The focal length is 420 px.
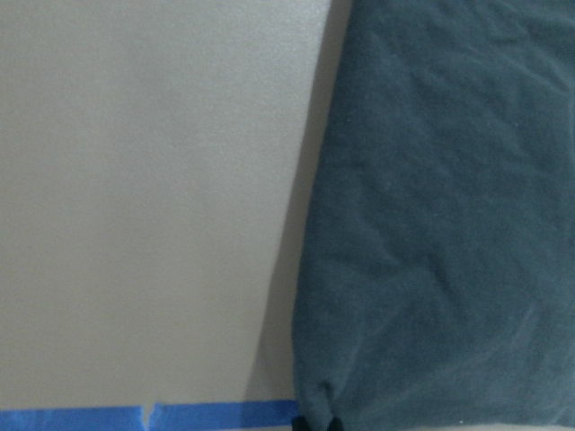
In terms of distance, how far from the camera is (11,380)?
0.400 feet

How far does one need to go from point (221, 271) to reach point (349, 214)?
53mm

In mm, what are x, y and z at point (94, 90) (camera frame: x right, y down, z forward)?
(-58, -38, 124)

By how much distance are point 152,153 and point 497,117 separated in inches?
5.76

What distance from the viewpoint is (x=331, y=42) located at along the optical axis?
15.5 centimetres

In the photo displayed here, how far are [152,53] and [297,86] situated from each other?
5.0 centimetres

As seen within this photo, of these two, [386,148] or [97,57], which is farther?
[386,148]

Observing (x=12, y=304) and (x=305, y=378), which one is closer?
(x=12, y=304)

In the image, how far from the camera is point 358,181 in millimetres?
160

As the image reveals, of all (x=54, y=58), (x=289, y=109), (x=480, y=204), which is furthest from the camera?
(x=480, y=204)

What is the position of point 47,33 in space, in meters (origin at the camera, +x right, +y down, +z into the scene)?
(-0.069, -0.053, 0.118)

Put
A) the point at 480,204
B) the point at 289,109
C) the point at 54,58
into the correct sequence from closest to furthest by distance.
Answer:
the point at 54,58, the point at 289,109, the point at 480,204

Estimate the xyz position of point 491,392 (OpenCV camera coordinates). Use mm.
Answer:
(93, 80, 190)

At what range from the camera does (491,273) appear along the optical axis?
0.602ft

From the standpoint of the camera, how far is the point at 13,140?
0.385ft

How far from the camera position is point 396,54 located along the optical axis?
0.161 m

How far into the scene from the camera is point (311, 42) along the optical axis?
0.496 feet

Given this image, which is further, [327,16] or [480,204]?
[480,204]

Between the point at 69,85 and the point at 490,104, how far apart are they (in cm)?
16.4

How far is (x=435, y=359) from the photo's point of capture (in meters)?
0.172

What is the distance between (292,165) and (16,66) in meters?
0.089

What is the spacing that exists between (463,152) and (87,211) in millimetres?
147

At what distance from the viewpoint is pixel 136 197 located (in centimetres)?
13.2
